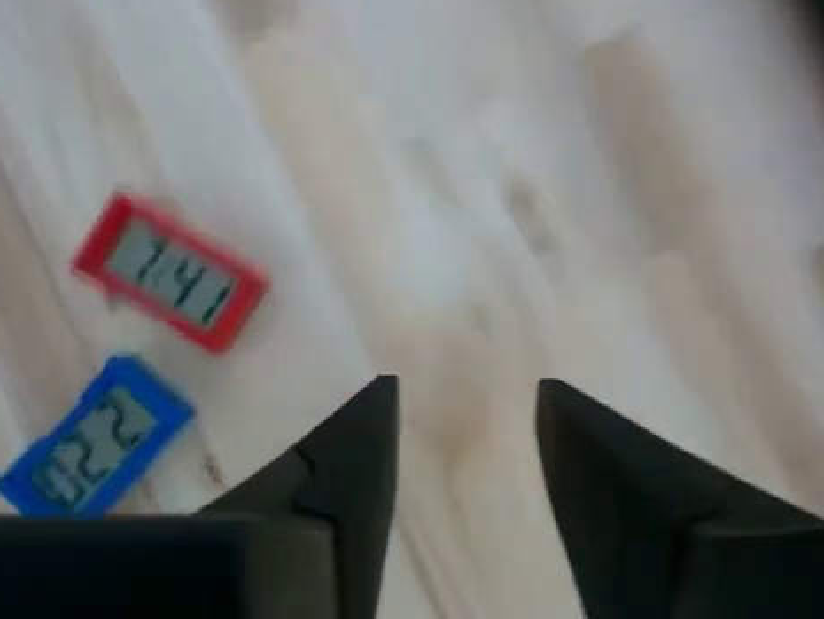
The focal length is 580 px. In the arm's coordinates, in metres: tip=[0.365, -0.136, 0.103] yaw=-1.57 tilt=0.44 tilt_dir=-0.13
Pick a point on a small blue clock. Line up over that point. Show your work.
Small blue clock: pixel (66, 479)
Where the gripper would land: (425, 376)
Offset right in the picture ≈ -0.125 m
Offset up in the picture ≈ -0.034 m
Picture right, in the arm's axes = (cos(yaw), sin(yaw)) = (cos(-1.57), sin(-1.57)) = (0.001, -1.000)
Picture up, in the arm's axes = (-sin(yaw), cos(yaw)) = (1.000, 0.001)
Move = offset right · picture right + offset up · picture up = -0.125 · (0.001, -1.000) + (-0.034) · (1.000, 0.001) = (-0.034, 0.125) m
Target = tip + move = (0.365, -0.136) + (-0.034, 0.125) = (0.331, -0.011) m
Length of the move = √((-0.034)² + 0.125²) = 0.130 m
Lined up before moving (within 0.02 m)? 0.130 ≥ 0.02, so no
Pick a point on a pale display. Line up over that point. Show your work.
Pale display: pixel (153, 263)
Where the gripper would land: (425, 376)
Offset right in the picture ≈ -0.098 m
Offset up in the picture ≈ 0.041 m
Picture right, in the arm's axes = (cos(yaw), sin(yaw)) = (cos(-1.57), sin(-1.57)) = (0.001, -1.000)
Picture up, in the arm's axes = (-sin(yaw), cos(yaw)) = (1.000, 0.001)
Move = offset right · picture right + offset up · picture up = -0.098 · (0.001, -1.000) + 0.041 · (1.000, 0.001) = (0.041, 0.098) m
Target = tip + move = (0.365, -0.136) + (0.041, 0.098) = (0.406, -0.038) m
Length of the move = √(0.041² + 0.098²) = 0.106 m
Lined up before moving (within 0.02 m)? 0.106 ≥ 0.02, so no
